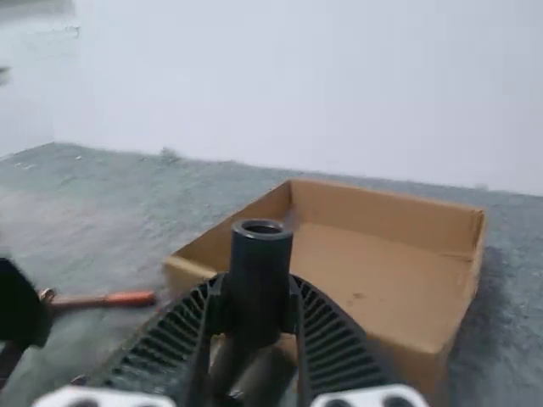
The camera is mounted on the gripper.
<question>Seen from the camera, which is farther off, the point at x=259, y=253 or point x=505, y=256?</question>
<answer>Point x=505, y=256</answer>
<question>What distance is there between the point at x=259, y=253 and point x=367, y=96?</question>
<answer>Approx. 0.392 m</answer>
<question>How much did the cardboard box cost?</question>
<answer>Can't tell from the photo.</answer>
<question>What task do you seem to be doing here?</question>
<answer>Apparently moving a dark cylindrical object</answer>
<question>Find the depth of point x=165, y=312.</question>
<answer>Approx. 0.101 m</answer>
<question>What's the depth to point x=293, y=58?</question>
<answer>Approx. 0.474 m</answer>
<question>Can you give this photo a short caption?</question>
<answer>Gripper holding a black tube near an open box</answer>
